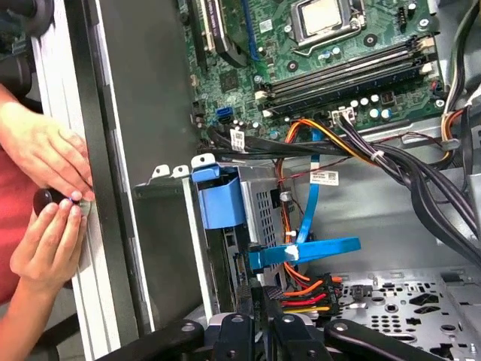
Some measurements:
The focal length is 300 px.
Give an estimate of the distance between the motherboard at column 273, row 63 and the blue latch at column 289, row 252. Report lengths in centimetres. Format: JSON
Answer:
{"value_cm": 23.1}
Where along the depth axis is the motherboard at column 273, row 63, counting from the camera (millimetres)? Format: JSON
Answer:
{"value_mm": 314}
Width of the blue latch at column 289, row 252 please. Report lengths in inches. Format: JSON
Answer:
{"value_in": 0.4}
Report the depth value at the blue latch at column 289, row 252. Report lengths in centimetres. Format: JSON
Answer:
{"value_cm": 15.0}
